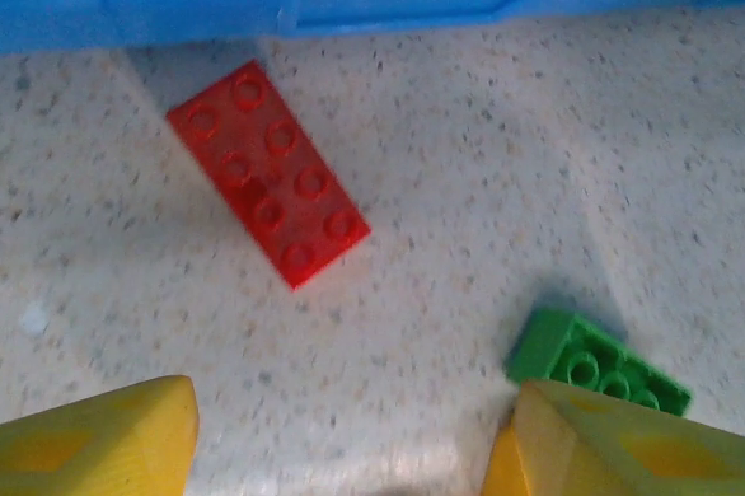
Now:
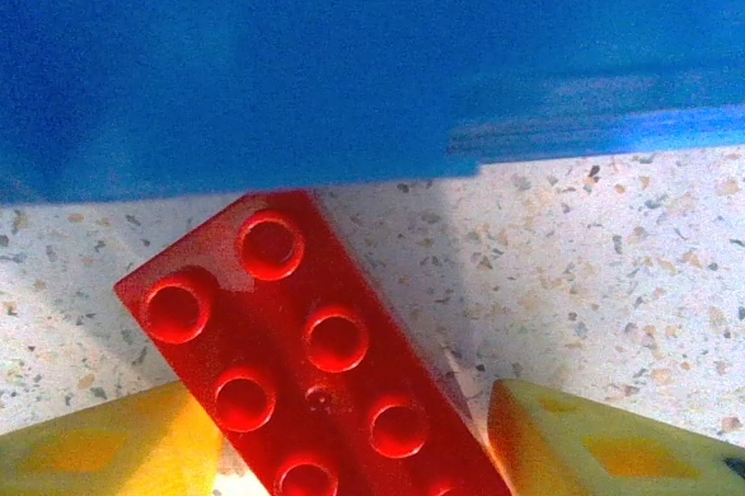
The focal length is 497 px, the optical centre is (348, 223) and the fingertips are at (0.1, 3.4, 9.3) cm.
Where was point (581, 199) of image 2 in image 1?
[375, 80]
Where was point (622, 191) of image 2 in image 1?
[395, 76]
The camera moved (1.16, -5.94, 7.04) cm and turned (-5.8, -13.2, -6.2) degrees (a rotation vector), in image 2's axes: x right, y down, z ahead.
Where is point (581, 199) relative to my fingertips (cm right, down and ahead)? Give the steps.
In image 1: (375, 80)
Lens distortion: small
With the camera's turn undone = (375, 80) rotated by (5.8, 13.2, 6.2) degrees = (516, 26)
Parallax in y = 26 - 199 = -173 px
Pixels from centre = 26 - 223 = -197 px
Depth = (focal length * move down - pixels from centre * move ahead) / parallax = (497 * (-5.94) - (-197) * 7.04) / (-173) = (-2952.18 - (-1386.88)) / (-173) = -1565.3 / (-173) = 9.0 cm
Right of the camera = (x - centre x) * depth / focal length = (581 - 348) * 9.0 / 497 = 4.2 cm
Down from the camera = (y - centre y) * depth / focal length = (199 - 223) * 9.0 / 497 = -0.4 cm
Offset = (right, down, depth) - fingertips = (4.2, -0.4, 9.0) - (0.1, 3.4, 9.3) = (4.1, -3.8, -0.3) cm
Between the fingers? no
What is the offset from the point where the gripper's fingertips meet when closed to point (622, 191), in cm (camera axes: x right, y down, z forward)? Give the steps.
In image 1: (395, 76)
Lens distortion: small
With the camera's turn undone = (395, 76) rotated by (5.8, 13.2, 6.2) degrees = (540, 22)
Parallax in y = 22 - 191 = -169 px
Pixels from centre = 22 - 223 = -201 px
Depth = (focal length * move down - pixels from centre * move ahead) / parallax = (497 * (-5.94) - (-201) * 7.04) / (-169) = (-2952.18 - (-1415.04)) / (-169) = -1537.14 / (-169) = 9.1 cm
Right of the camera = (x - centre x) * depth / focal length = (622 - 348) * 9.1 / 497 = 5.0 cm
Down from the camera = (y - centre y) * depth / focal length = (191 - 223) * 9.1 / 497 = -0.6 cm
Offset = (right, down, depth) - fingertips = (5.0, -0.6, 9.1) - (0.1, 3.4, 9.3) = (4.9, -4.0, -0.2) cm
Between the fingers? no
